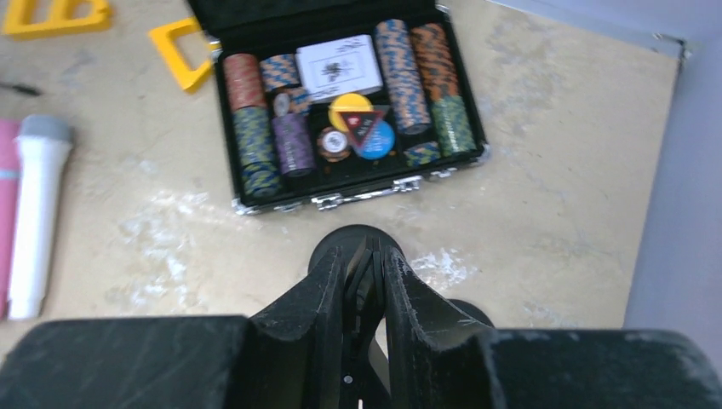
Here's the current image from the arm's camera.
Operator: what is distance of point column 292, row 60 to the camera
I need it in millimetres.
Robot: About 446 millimetres.
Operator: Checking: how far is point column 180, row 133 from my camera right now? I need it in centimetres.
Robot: About 46.6 centimetres.
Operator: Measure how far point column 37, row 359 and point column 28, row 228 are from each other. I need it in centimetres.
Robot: About 51.9 centimetres.
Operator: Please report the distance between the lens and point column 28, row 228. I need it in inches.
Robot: About 16.4 inches.
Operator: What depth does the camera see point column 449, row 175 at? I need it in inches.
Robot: About 18.1 inches.
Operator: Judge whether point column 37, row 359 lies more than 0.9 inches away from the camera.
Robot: Yes.
